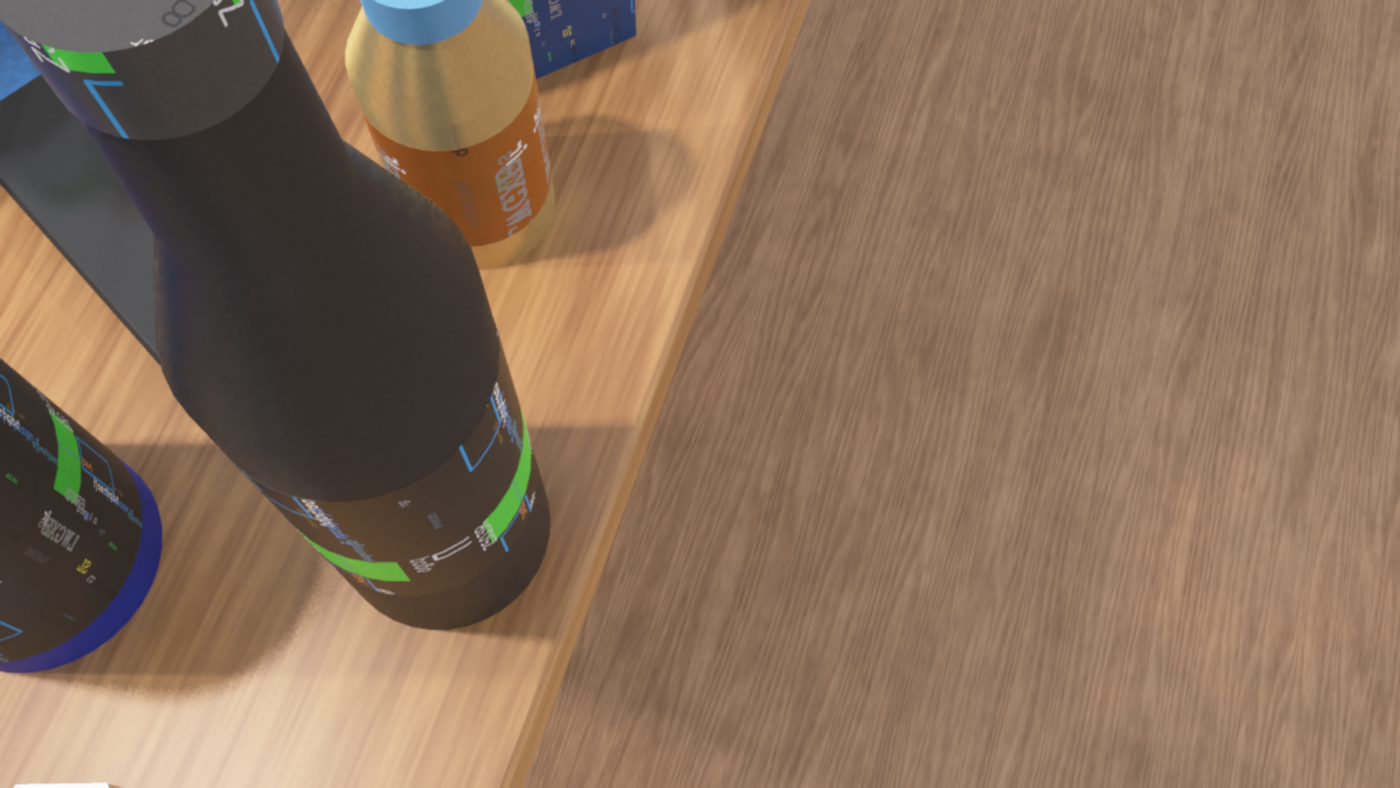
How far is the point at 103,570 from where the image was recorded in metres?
0.32

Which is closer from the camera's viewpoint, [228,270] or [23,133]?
[228,270]

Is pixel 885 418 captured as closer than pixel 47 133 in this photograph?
No

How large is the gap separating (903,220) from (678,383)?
296 millimetres

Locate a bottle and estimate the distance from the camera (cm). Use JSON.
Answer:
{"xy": [308, 302], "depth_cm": 19.5}

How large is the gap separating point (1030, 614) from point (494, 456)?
94.6cm

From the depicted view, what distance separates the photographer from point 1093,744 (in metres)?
1.08

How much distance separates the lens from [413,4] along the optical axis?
0.29 m

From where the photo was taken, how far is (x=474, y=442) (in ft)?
0.82

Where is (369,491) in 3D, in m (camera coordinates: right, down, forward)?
(-0.063, 0.019, 0.238)

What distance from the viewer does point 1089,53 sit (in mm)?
1376

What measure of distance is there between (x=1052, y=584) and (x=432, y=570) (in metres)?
0.94

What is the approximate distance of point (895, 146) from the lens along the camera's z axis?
1324 mm

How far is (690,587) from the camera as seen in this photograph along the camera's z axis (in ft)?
3.72

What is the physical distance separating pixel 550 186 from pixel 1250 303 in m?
1.06

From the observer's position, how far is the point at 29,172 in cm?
39.2

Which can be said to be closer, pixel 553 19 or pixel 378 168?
pixel 378 168

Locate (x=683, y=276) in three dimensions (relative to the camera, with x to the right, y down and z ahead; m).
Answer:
(-0.005, -0.037, 0.392)
